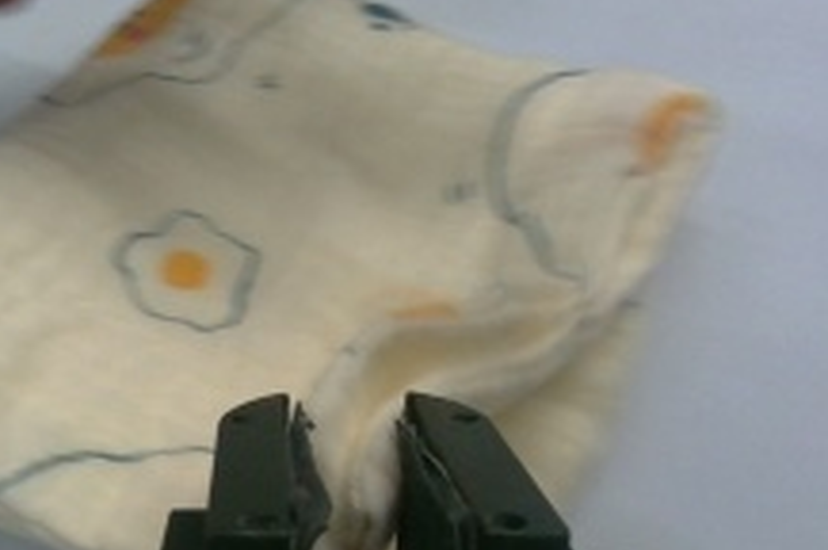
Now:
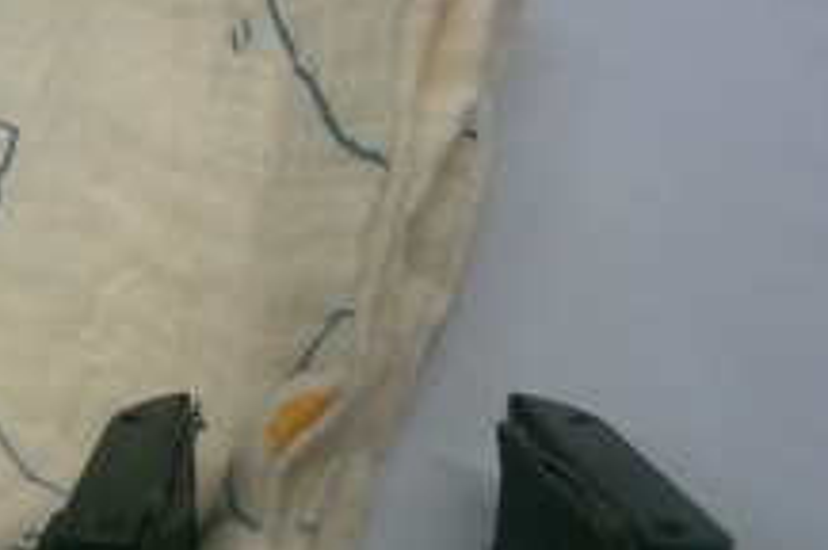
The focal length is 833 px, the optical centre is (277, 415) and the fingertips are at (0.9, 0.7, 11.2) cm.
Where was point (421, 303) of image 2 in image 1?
[583, 435]
